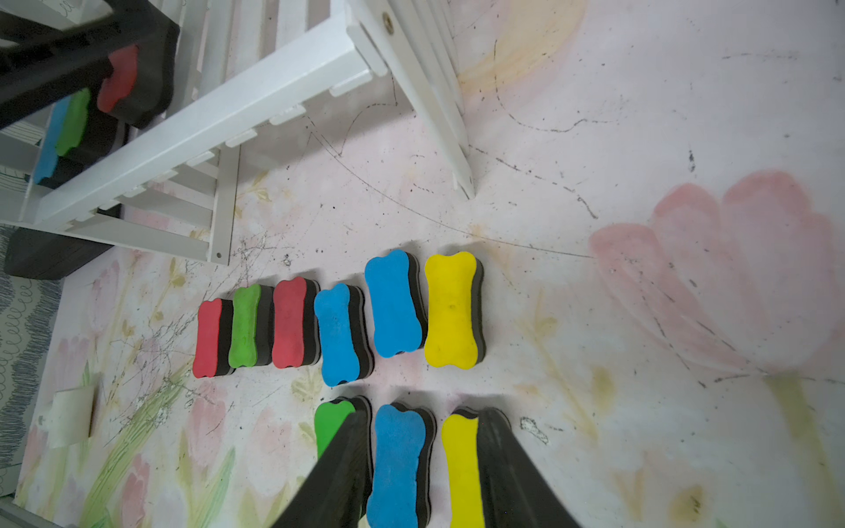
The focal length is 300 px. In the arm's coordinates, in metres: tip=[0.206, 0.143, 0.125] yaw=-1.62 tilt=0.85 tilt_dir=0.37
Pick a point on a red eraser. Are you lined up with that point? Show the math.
Red eraser: at (297, 342)
Where the gripper would land, going straight down: (492, 389)
Offset right in the image ≈ -0.155 m
Offset up in the image ≈ 0.028 m
Image right, in the arm's axes = (cos(yaw), sin(yaw)) = (cos(-1.62), sin(-1.62)) = (-0.049, -0.999)
Image up, in the arm's axes = (-sin(yaw), cos(yaw)) = (0.999, -0.049)
Move = offset right × image right + offset up × image up = -0.155 × (-0.049, -0.999) + 0.028 × (0.999, -0.049) = (0.036, 0.153) m
Goal = tip + move = (0.206, 0.143) + (0.036, 0.153) = (0.242, 0.296) m
Distance to move = √(0.036² + 0.153²) = 0.157 m
Lined up (within 0.02 m)? 0.157 ≥ 0.02, so no
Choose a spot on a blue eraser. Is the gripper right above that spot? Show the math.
Blue eraser: at (391, 273)
Where the gripper would land, going straight down: (492, 389)
Offset right in the image ≈ -0.066 m
Offset up in the image ≈ 0.074 m
Image right, in the arm's axes = (cos(yaw), sin(yaw)) = (cos(-1.62), sin(-1.62)) = (-0.049, -0.999)
Image up, in the arm's axes = (-sin(yaw), cos(yaw)) = (0.999, -0.049)
Move = offset right × image right + offset up × image up = -0.066 × (-0.049, -0.999) + 0.074 × (0.999, -0.049) = (0.077, 0.062) m
Goal = tip + move = (0.206, 0.143) + (0.077, 0.062) = (0.283, 0.205) m
Distance to move = √(0.077² + 0.062²) = 0.099 m
Lined up (within 0.02 m)? 0.099 ≥ 0.02, so no
